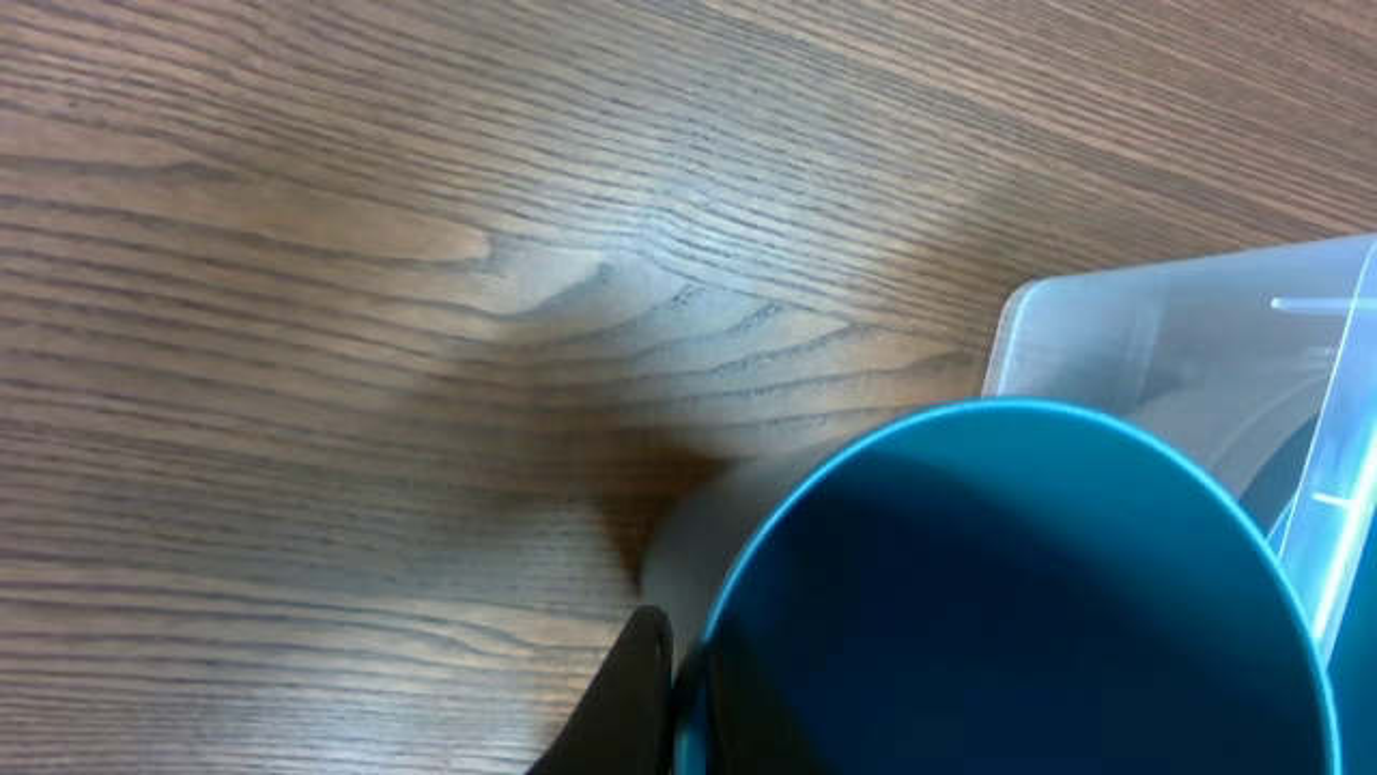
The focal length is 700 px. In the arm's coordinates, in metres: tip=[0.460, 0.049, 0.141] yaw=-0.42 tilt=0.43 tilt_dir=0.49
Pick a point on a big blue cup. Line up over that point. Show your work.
Big blue cup: at (1115, 657)
Spot straight below the gripper: (568, 437)
Gap right in the picture: about 0.072 m
Gap up in the picture: about -0.012 m
Picture right, in the arm's axes = (cos(yaw), sin(yaw)) = (cos(-0.42), sin(-0.42)) = (0.913, -0.408)
Picture up, in the arm's axes = (-sin(yaw), cos(yaw)) = (0.408, 0.913)
Move = gap right * picture right + gap up * picture up = 0.072 * (0.913, -0.408) + (-0.012) * (0.408, 0.913) = (0.061, -0.040) m
Target = tip + move = (0.460, 0.049) + (0.061, -0.040) = (0.521, 0.009) m
Length of the move = sqrt(0.061^2 + (-0.040)^2) = 0.073 m
Already lined up (within 0.02 m)? 0.073 >= 0.02, so no
